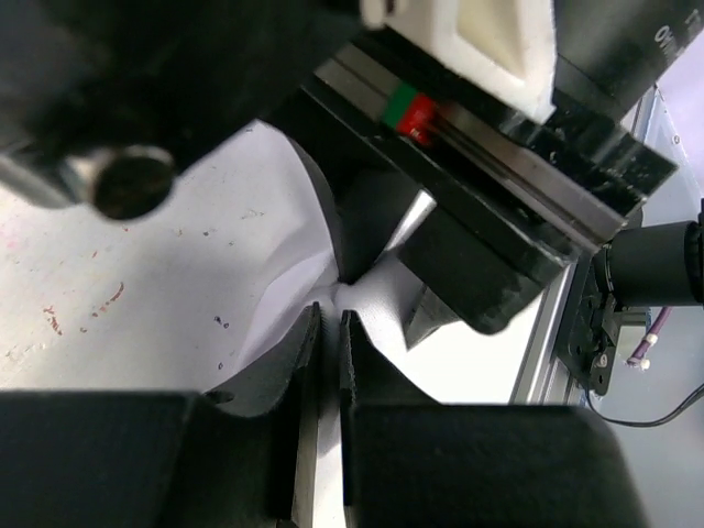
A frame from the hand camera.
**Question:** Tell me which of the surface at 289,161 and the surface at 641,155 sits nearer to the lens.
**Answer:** the surface at 641,155

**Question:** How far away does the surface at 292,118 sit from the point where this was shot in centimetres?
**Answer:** 9.7 cm

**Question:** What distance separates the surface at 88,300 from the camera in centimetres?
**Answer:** 13.4 cm

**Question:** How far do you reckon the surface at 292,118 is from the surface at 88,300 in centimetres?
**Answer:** 9.0 cm

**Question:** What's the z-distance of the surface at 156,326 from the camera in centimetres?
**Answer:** 14.6 cm

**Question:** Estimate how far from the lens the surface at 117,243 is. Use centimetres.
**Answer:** 14.1 cm

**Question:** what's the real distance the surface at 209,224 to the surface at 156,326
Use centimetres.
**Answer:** 4.1 cm

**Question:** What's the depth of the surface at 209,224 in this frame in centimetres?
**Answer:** 16.0 cm

